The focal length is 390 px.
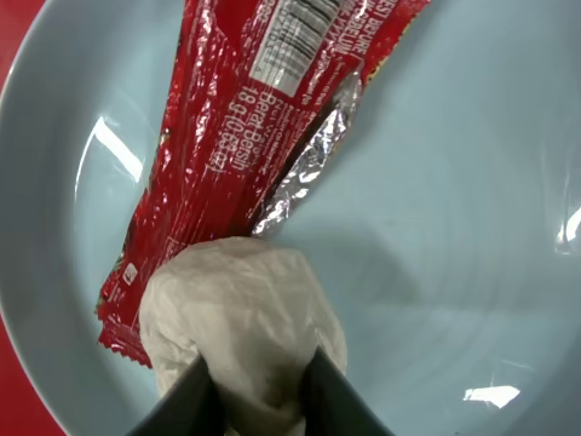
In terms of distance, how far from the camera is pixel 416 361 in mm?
116

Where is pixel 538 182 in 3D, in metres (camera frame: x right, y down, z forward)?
(0.062, -0.009, 0.102)

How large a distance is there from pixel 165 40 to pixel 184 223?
0.049 m

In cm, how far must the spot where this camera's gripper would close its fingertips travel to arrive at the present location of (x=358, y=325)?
3.5

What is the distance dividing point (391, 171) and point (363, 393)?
6.6 cm

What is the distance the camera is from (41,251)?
4.54 inches

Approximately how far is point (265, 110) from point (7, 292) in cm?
9.3

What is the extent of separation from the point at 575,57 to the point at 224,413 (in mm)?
110

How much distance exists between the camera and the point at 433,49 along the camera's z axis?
0.099 m

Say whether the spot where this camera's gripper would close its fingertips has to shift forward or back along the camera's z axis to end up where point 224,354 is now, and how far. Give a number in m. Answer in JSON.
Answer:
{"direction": "back", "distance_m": 0.018}

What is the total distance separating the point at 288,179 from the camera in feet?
0.330

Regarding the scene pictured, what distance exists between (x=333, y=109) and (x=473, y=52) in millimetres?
37

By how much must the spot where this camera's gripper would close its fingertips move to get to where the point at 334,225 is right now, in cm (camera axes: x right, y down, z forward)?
(1.9, -3.2, 1.7)

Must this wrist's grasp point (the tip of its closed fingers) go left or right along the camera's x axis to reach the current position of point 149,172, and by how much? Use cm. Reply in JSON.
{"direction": "left", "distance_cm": 3.5}

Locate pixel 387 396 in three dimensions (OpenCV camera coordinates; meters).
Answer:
(0.029, 0.053, 0.119)

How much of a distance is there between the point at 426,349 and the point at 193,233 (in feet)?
0.243

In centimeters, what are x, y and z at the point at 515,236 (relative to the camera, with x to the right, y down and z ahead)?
(5.8, 0.5, 10.6)

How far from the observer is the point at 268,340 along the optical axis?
0.259ft

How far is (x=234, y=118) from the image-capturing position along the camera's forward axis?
8.9cm

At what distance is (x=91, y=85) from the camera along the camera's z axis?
105 mm

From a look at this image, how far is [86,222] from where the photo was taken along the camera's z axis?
0.118m

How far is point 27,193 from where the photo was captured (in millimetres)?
109
